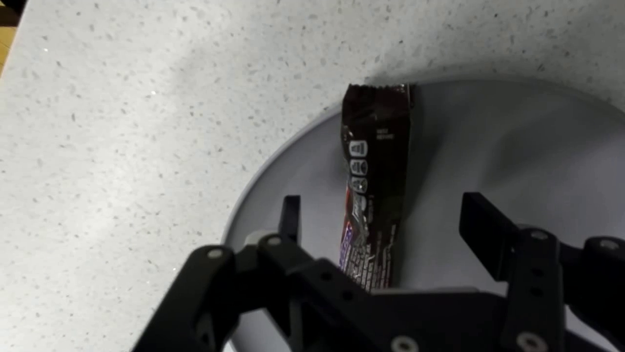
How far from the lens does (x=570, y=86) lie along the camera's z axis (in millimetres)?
172

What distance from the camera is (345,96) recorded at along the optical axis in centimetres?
15.5

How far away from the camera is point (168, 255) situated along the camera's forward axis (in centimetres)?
22.5

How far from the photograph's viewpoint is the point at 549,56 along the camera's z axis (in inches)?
6.60

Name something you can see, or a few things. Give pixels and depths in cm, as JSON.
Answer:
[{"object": "dark brown snack bar", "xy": [376, 180], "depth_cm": 15.9}]

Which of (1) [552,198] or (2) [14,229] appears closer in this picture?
(1) [552,198]

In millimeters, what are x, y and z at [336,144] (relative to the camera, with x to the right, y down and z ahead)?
(10, -14, 183)

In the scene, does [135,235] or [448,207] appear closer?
[448,207]

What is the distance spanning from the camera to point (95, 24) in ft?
0.57

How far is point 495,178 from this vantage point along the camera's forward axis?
0.19 meters

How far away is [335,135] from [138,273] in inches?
6.27

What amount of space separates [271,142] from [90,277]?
6.20 inches

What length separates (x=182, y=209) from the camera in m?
0.21

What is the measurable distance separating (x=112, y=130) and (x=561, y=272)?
0.682 feet

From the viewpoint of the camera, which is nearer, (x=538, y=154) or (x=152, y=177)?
(x=538, y=154)

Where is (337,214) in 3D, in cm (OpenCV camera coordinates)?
(1.2, 2.4, 20.3)

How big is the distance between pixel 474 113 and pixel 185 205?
165 mm

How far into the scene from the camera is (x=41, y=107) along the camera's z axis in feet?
0.63
